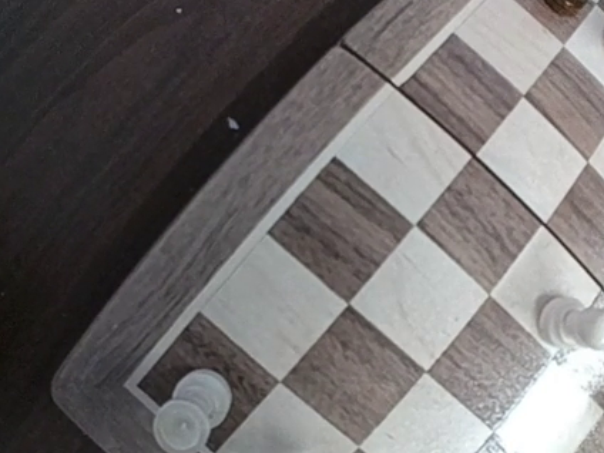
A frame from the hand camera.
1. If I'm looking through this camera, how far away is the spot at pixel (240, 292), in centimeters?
~13.4 cm
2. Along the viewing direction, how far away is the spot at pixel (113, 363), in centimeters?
~13.1 cm
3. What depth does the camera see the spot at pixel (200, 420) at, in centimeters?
~10.0 cm
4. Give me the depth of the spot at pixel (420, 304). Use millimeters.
~134 mm
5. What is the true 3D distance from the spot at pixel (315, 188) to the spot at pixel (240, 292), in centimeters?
~3.6 cm
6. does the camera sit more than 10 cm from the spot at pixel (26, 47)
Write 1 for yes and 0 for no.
1
